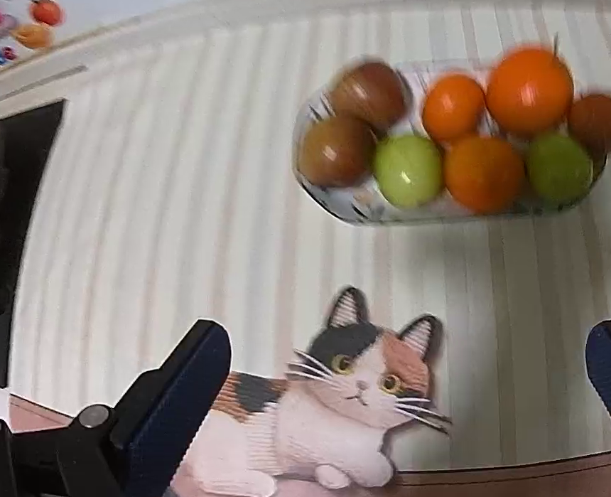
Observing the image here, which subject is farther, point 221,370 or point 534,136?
point 534,136

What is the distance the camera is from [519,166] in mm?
292

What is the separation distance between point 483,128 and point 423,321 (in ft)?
0.59

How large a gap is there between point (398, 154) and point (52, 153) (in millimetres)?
469

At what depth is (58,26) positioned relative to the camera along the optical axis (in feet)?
1.64

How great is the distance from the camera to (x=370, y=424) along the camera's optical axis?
316 mm

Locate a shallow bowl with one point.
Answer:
[361, 211]

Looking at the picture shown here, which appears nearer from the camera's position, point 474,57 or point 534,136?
point 534,136

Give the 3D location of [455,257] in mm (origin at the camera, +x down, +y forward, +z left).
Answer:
(8, 337, -119)

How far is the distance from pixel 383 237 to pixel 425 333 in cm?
8.7

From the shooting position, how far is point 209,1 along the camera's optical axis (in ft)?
1.52

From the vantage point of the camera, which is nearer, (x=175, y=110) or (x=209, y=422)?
(x=209, y=422)

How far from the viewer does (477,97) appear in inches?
12.34

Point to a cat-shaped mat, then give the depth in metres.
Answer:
(318, 417), 0.329 metres

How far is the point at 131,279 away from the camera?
41.6 centimetres

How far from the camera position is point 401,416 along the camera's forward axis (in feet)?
1.02

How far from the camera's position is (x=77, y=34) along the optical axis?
0.52 metres

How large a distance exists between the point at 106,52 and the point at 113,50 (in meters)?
0.01

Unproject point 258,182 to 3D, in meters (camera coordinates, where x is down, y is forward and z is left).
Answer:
(-0.061, 0.409, 0.046)
